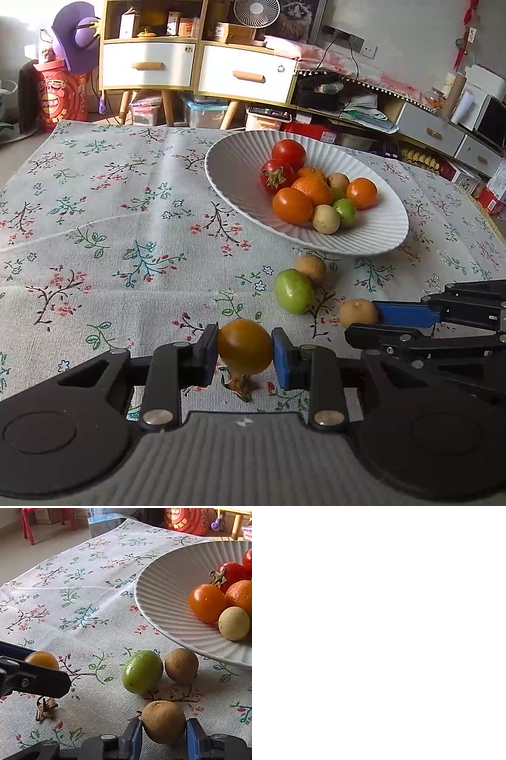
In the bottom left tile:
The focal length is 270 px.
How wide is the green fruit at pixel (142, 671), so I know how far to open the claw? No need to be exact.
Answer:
about 3 cm
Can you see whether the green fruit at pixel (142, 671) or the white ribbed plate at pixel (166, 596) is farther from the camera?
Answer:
the white ribbed plate
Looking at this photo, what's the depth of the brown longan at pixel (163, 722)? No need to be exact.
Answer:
about 13 cm
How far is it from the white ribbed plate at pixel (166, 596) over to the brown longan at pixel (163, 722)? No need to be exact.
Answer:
about 13 cm
